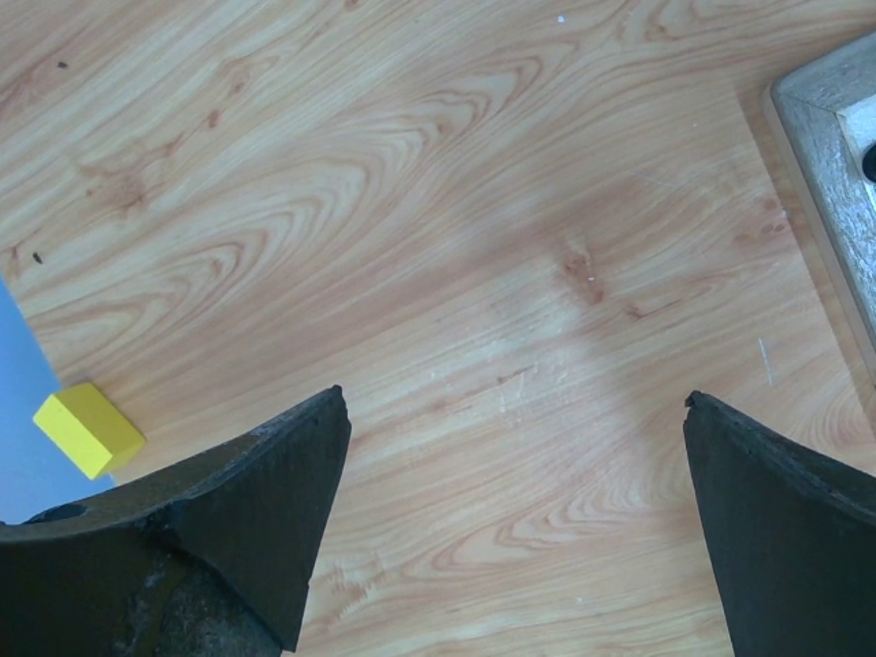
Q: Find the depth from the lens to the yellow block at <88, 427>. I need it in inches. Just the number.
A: 13.2
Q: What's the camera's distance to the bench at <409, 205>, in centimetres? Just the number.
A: 29.8
